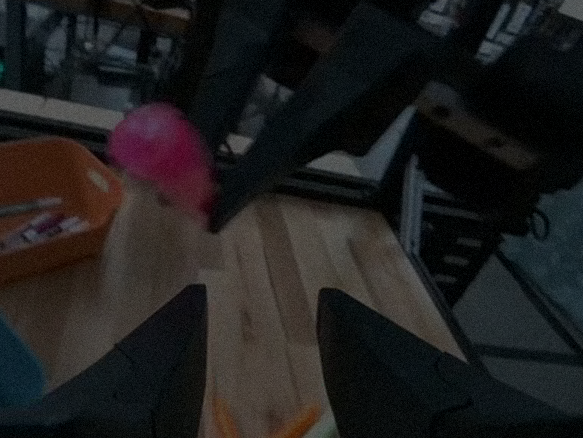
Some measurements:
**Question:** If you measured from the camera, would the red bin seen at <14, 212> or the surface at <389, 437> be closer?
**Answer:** surface at <389, 437>

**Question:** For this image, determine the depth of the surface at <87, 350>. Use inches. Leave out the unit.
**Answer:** 16.8

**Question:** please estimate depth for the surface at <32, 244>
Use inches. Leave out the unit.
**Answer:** 17.4

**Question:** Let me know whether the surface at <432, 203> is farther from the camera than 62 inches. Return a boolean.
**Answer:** False

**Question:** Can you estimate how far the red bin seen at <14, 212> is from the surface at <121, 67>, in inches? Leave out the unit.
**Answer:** 98.5

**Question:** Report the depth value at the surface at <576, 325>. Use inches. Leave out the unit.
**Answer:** 97.8

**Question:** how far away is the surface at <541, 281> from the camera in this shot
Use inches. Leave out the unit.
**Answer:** 104.9

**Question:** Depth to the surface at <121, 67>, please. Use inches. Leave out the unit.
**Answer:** 109.2

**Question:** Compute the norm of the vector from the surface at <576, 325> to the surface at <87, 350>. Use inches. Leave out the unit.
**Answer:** 101.7

